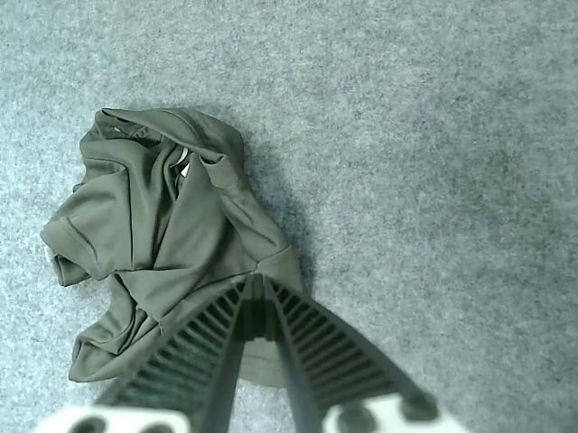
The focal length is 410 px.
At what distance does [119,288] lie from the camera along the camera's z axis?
0.31 metres

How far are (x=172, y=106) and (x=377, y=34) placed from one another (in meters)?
0.17

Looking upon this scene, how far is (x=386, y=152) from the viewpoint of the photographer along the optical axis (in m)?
0.30

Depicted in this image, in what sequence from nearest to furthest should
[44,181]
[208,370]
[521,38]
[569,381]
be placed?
[208,370] → [569,381] → [521,38] → [44,181]

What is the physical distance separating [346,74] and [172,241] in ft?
0.59

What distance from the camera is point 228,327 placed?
10.5 cm

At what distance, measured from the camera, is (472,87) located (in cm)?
29.0

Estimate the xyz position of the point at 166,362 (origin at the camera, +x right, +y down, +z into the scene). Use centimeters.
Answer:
(-2.7, 3.3, 9.3)

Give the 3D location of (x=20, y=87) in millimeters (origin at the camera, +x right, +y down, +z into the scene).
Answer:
(-246, -119, 375)

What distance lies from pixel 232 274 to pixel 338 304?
8.2 cm

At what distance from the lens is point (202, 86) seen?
33.7 cm

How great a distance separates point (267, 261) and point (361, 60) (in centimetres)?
16.7

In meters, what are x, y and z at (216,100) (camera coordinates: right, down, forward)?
(-0.058, -0.095, 0.333)

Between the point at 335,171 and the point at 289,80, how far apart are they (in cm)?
8.2

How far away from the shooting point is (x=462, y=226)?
282 millimetres

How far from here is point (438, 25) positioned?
0.982 ft

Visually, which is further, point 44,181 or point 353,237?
point 44,181

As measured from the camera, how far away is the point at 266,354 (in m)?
0.29

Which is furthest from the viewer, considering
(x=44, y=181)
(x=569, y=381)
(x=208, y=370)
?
(x=44, y=181)

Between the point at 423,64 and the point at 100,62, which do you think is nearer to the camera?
the point at 423,64

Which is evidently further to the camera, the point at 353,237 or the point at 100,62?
the point at 100,62

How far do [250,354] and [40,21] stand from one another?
0.36 metres

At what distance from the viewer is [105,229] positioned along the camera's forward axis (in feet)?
1.01
